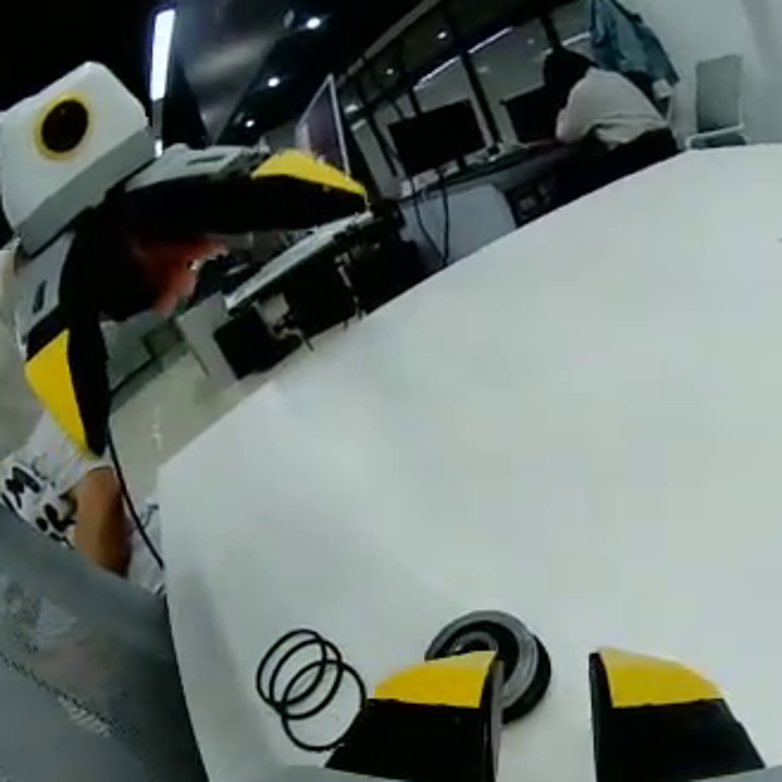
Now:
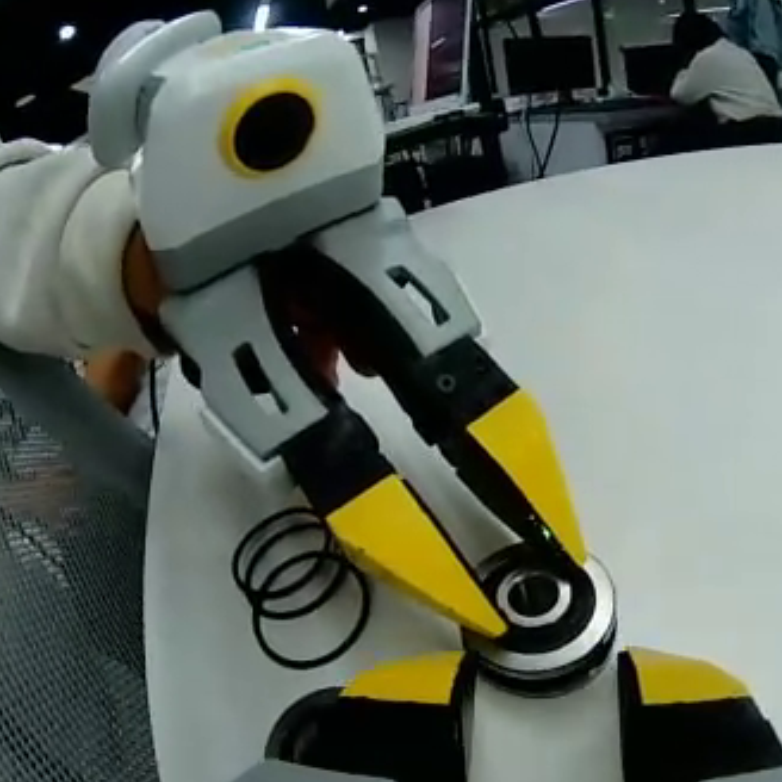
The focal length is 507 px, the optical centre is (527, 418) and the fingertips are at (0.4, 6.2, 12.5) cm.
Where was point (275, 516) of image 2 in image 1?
[282, 639]
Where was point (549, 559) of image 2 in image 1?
[490, 623]
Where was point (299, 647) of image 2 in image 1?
[320, 735]
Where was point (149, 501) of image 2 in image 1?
[173, 645]
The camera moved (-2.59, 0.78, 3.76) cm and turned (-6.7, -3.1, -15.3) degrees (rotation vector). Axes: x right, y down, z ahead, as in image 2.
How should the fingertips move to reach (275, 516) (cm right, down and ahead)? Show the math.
In image 1: (282, 639)
Lens distortion: too large to triangulate
Estimated depth: about 18.7 cm
Right of the camera: about -10.3 cm
Down from the camera: about 4.0 cm
From the fingertips = (right, down, depth) - fingertips = (-10.3, 4.0, 18.7) - (0.4, 6.2, 12.5) = (-10.7, -2.2, 6.2) cm
Between the fingers? no
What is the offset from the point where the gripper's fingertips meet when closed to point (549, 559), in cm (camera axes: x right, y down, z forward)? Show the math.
In image 1: (490, 623)
Lens distortion: too large to triangulate
Estimated depth: about 13.3 cm
Right of the camera = (x - centre x) * depth / focal length = (549 - 527) * 13.3 / 507 = 0.6 cm
Down from the camera = (y - centre y) * depth / focal length = (559 - 418) * 13.3 / 507 = 3.7 cm
From the fingertips = (right, down, depth) - fingertips = (0.6, 3.7, 13.3) - (0.4, 6.2, 12.5) = (0.2, -2.5, 0.8) cm
Between the fingers? no
